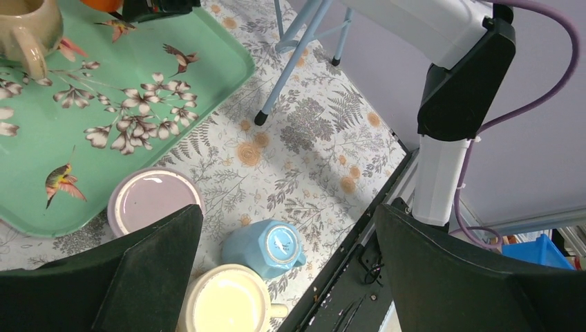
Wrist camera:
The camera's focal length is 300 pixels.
1. Does the blue mug located at (263, 247) have a width larger than 17cm? Answer in JSON.
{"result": false}
2. How far back from the lens is the cream mug located at (31, 20), in centimetres? Answer in JSON.
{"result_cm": 33.2}
3. How far is the blue mug located at (263, 247) from where the picture was taken, in centimetres? Answer in JSON.
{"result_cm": 35.7}
